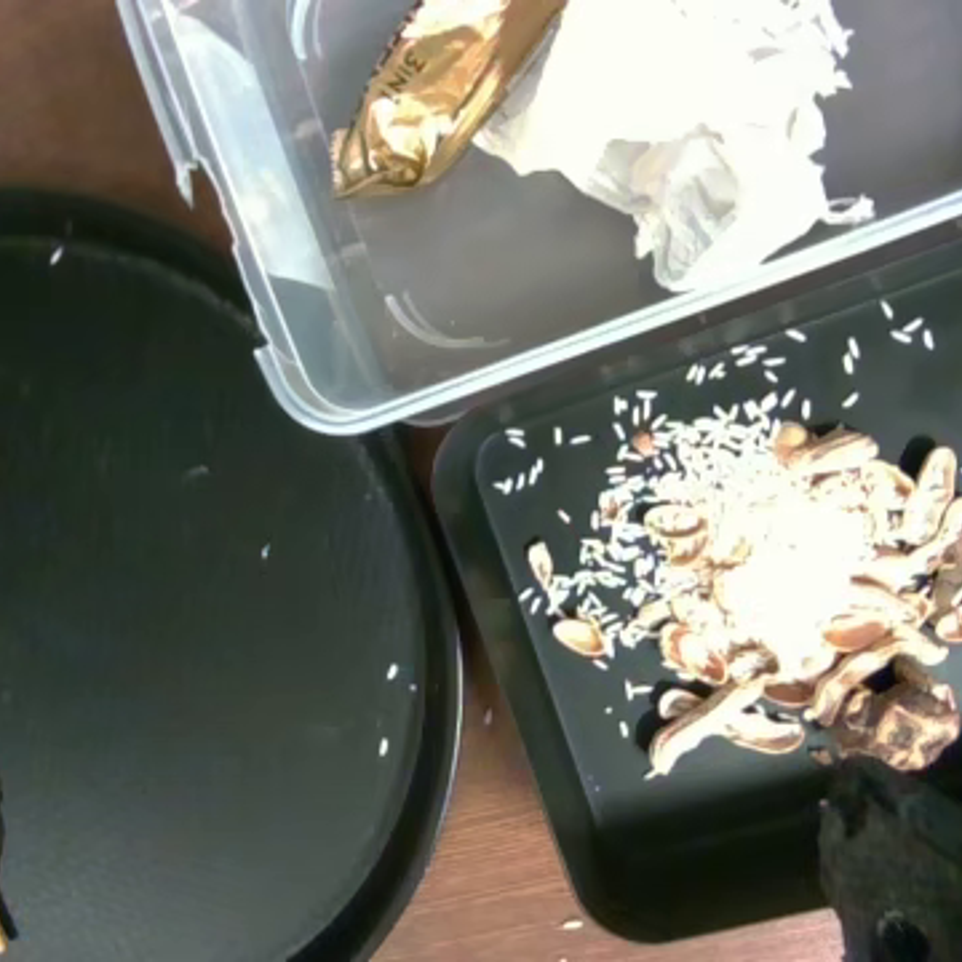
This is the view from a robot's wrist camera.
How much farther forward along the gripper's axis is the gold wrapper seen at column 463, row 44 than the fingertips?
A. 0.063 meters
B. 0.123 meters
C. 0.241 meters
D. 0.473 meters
C.
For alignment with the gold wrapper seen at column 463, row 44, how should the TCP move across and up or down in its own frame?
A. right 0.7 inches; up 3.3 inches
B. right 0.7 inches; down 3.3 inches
A.
